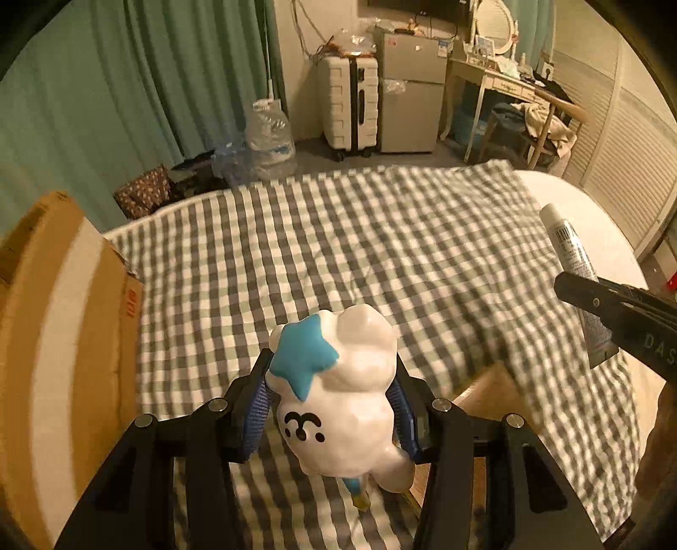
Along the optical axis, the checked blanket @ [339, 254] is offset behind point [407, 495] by 4.8 inches.
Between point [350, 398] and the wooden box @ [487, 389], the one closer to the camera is point [350, 398].
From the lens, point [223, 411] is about 2.8 inches away.
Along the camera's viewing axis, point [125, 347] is 6.6 inches out.
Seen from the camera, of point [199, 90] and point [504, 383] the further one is point [199, 90].
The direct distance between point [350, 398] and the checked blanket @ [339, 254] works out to 6.6 inches.
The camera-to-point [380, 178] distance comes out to 10.9 inches.
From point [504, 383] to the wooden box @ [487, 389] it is 0.6 inches.
